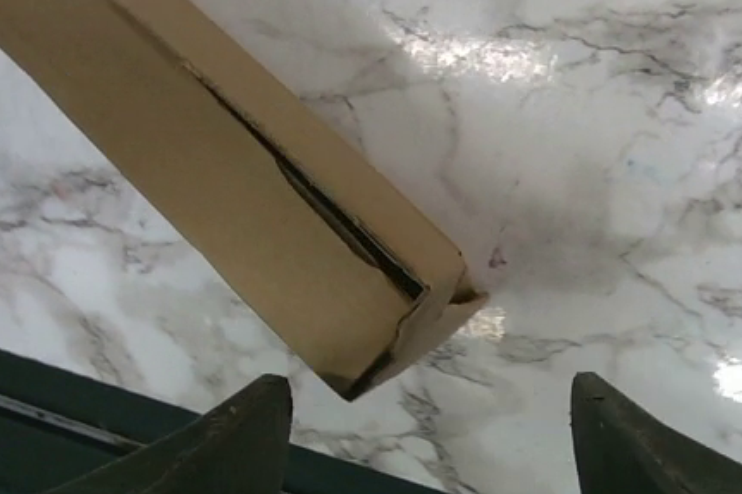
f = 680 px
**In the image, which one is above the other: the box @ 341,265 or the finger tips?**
The box @ 341,265

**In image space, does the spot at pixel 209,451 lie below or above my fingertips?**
Below

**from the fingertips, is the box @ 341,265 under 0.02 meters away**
No

